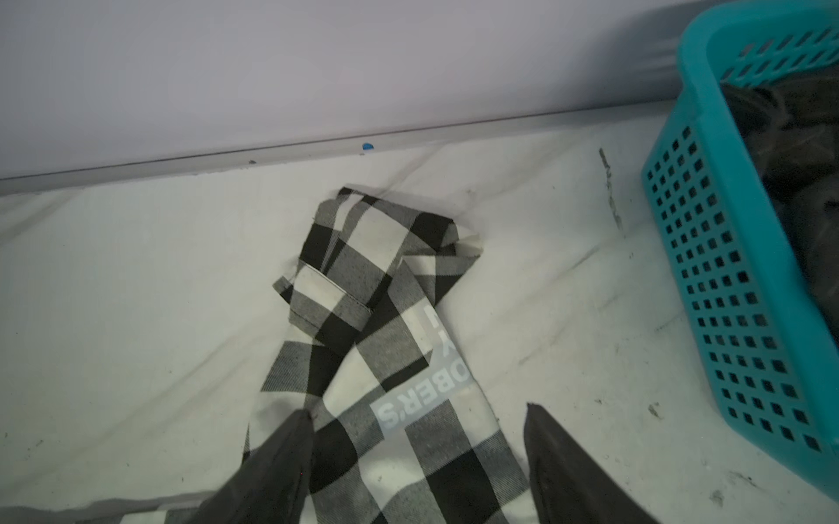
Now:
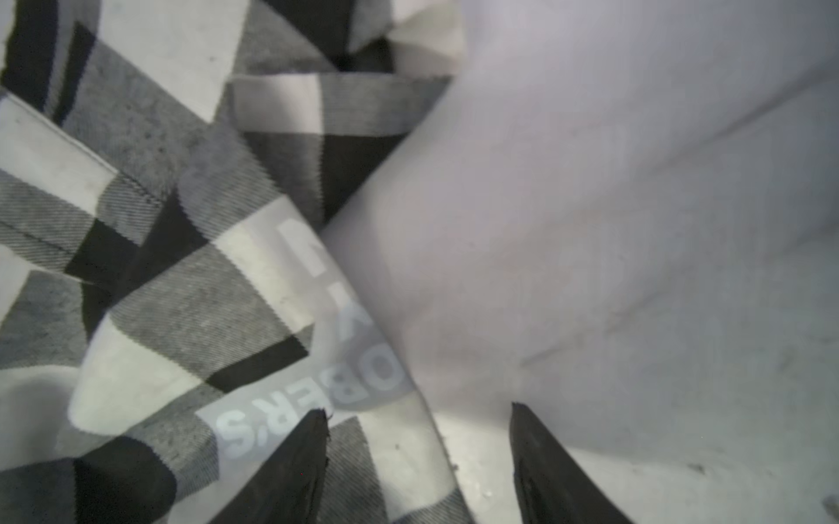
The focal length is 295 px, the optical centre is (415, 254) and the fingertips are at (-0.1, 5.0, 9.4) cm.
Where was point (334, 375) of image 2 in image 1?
[439, 376]
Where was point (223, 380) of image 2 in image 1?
[387, 384]
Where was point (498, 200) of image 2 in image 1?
[499, 295]
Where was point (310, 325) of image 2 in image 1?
[430, 350]
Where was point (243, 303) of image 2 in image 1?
[405, 341]
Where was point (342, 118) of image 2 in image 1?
[443, 269]
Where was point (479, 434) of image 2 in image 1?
[506, 400]
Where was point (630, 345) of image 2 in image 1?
[560, 349]
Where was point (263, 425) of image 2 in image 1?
[402, 410]
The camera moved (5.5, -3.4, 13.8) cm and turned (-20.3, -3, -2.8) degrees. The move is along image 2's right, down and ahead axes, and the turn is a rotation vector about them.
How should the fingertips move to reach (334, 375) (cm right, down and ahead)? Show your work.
Match in image 1: (439, 376)
Lens distortion: small
Corrected for the turn = (439, 376) rotated by (20.3, 3, 2.8) degrees = (449, 267)
Parallax in x = 449 − 334 = 115 px
Pixels from centre = 449 − 415 = 34 px
Depth = (focal length × move right − pixels from centre × move ahead) ÷ parallax = (295 × 5.5 − 34 × 13.8) ÷ 115 = (1622.5 − 469.2) ÷ 115 = 1153.3 ÷ 115 = 10.0 cm
Right of the camera ≈ -2.7 cm
Down from the camera ≈ 3.8 cm
Offset = (right, down, depth) − fingertips = (-2.7, 3.8, 10.0) − (-0.1, 5.0, 9.4) = (-2.6, -1.2, 0.6) cm
If I closed now, would that point be between the fingertips? maybe
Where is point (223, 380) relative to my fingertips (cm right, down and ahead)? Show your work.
Match in image 1: (387, 384)
Lens distortion: small
Corrected for the turn = (387, 384) rotated by (20.3, 3, 2.8) degrees = (401, 271)
Parallax in x = 401 − 223 = 178 px
Pixels from centre = 401 − 415 = -14 px
Depth = (focal length × move right − pixels from centre × move ahead) ÷ parallax = (295 × 5.5 − (-14) × 13.8) ÷ 178 = (1622.5 − (-193.2)) ÷ 178 = 1815.7 ÷ 178 = 10.2 cm
Right of the camera ≈ -6.6 cm
Down from the camera ≈ 4.1 cm
Offset = (right, down, depth) − fingertips = (-6.6, 4.1, 10.2) − (-0.1, 5.0, 9.4) = (-6.5, -0.9, 0.8) cm
If I closed now, would that point be between the fingertips? no
